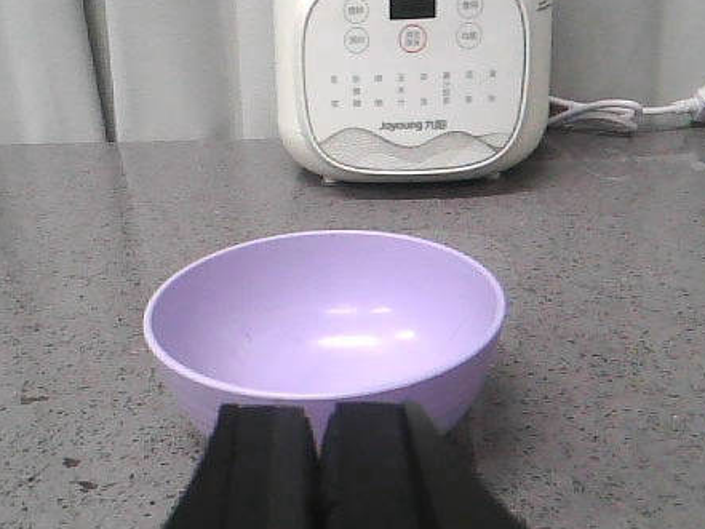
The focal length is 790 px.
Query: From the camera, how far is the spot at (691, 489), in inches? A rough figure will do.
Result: 11 inches
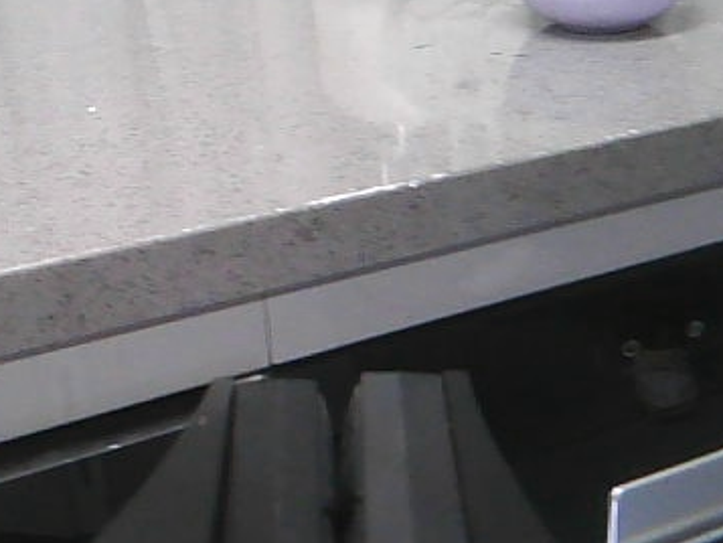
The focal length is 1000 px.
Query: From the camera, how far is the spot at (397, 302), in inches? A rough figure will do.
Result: 21 inches
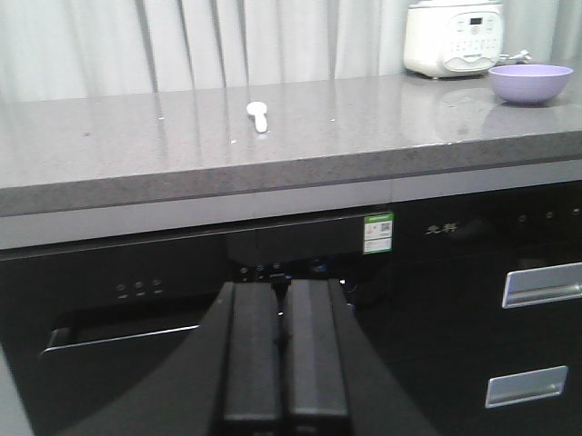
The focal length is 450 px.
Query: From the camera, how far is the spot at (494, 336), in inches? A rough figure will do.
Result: 32 inches
